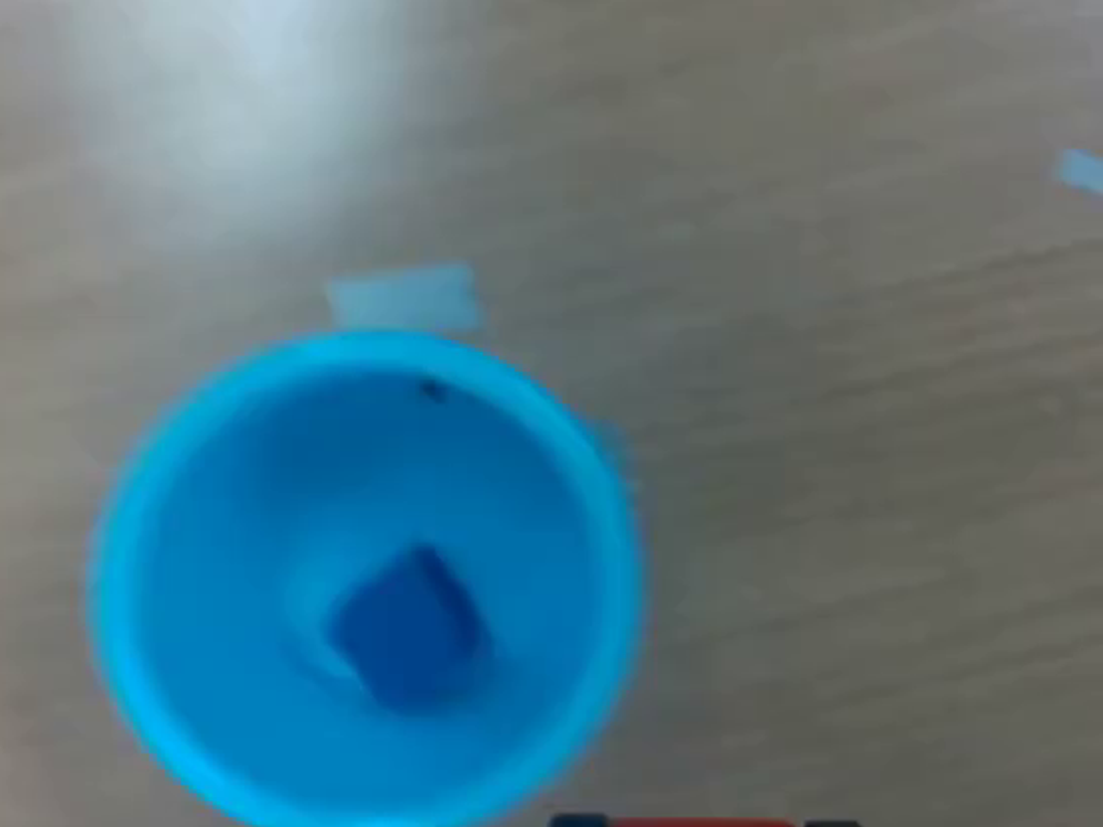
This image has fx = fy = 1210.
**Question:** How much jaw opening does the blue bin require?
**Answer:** 10.0 cm.

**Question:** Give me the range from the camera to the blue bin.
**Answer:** 28.6 cm.

